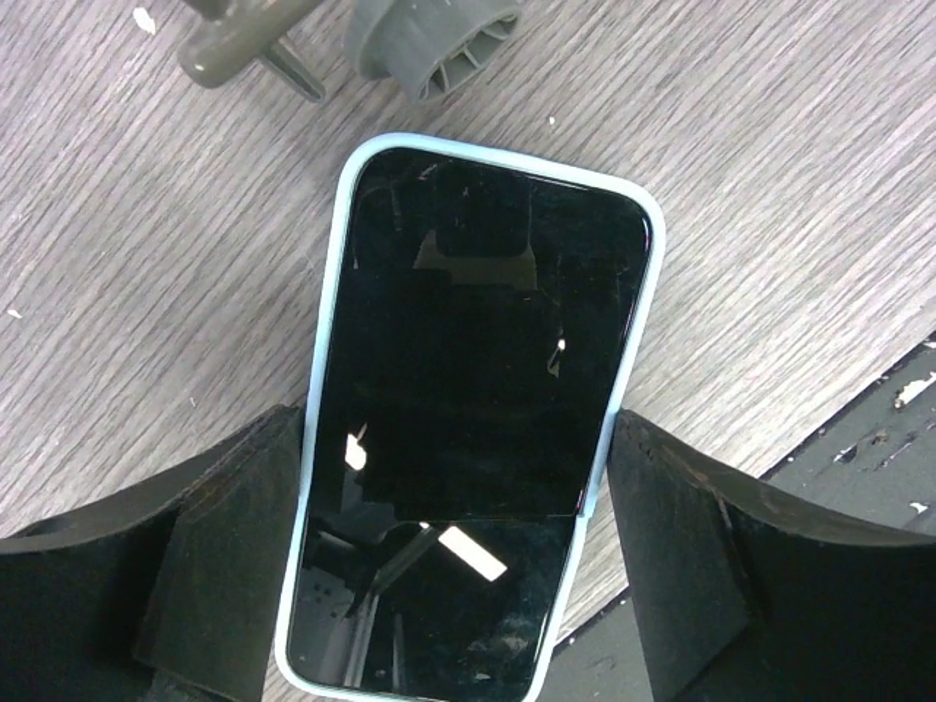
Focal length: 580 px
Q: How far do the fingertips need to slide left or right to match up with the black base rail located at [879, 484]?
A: It's 11.6 centimetres to the right.
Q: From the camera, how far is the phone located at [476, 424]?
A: Maybe 14.2 centimetres.
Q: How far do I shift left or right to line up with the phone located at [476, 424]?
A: 0.5 centimetres to the right, more or less.
